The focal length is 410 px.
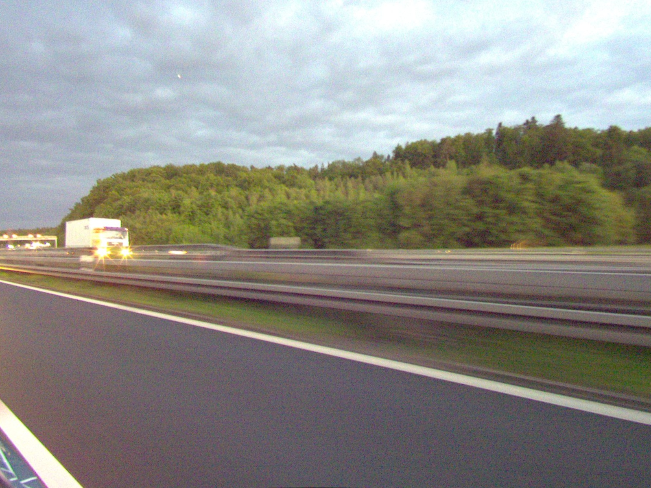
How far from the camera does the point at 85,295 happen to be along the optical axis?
43.5 ft

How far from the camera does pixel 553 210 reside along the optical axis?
72.6 metres

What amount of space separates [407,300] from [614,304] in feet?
8.12

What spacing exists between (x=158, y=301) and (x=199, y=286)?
1.87 metres

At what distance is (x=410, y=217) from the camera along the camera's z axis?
7688cm

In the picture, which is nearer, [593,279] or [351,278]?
[593,279]

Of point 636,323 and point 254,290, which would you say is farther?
point 254,290

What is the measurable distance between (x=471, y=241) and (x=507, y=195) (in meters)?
10.9

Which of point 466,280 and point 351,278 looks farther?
point 351,278

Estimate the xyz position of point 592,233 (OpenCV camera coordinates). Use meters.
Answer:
(44.96, -1.73, 69.34)

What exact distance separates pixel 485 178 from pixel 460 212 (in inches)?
511

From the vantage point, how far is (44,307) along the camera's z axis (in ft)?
35.3

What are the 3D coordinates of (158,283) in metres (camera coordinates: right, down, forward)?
(-4.55, 1.05, 10.97)

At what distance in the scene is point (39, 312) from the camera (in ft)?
31.9

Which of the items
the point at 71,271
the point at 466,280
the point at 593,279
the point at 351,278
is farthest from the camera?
the point at 71,271

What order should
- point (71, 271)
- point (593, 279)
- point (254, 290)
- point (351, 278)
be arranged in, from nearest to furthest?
point (593, 279)
point (351, 278)
point (254, 290)
point (71, 271)

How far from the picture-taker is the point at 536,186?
73643 mm

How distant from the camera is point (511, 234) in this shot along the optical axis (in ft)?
230

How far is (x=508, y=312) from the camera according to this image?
16.6 feet

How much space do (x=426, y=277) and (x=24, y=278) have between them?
21.8 metres

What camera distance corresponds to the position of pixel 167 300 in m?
11.1

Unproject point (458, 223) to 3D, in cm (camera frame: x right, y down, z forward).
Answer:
(2336, -361, 7191)

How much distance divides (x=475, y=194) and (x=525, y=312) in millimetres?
72865
